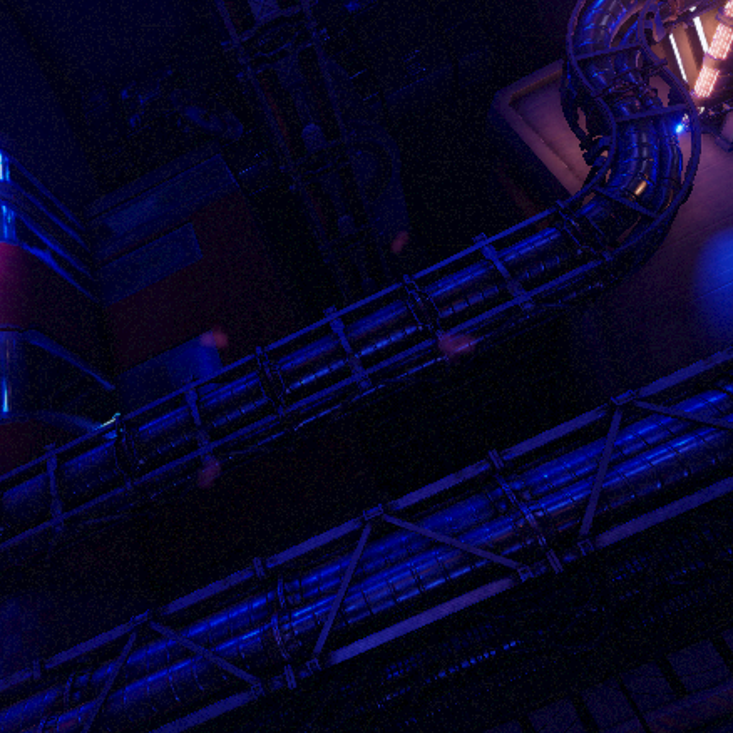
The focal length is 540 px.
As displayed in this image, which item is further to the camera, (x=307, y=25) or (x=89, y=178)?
(x=89, y=178)

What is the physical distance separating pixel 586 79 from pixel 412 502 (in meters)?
15.6

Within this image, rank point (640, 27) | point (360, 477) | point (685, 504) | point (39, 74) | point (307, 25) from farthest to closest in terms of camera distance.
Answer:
point (39, 74)
point (360, 477)
point (640, 27)
point (307, 25)
point (685, 504)

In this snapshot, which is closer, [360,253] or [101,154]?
[360,253]

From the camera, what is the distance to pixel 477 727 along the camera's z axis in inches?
531

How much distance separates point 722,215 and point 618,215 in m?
9.96

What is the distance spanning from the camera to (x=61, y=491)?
53.2 ft

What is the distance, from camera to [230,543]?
24.3 meters

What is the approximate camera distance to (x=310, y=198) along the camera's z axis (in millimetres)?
21819

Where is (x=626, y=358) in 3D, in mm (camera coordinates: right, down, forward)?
(9770, -352, 21421)

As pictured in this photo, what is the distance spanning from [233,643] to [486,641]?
5.20 m

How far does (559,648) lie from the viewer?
10259 mm

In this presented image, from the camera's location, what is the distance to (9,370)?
21.7 m

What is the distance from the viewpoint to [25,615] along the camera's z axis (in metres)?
16.3

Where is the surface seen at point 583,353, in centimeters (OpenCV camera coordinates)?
(823, -55, 2153)

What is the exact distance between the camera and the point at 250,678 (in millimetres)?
9592

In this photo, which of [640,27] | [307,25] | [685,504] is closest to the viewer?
[685,504]

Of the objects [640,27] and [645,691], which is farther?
[640,27]

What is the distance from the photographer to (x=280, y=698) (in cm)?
1093

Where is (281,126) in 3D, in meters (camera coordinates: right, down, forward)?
(-3.04, -8.50, 18.31)

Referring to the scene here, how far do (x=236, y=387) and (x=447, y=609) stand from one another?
9.27 metres

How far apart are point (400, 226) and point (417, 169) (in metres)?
13.4

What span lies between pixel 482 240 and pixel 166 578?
792 inches
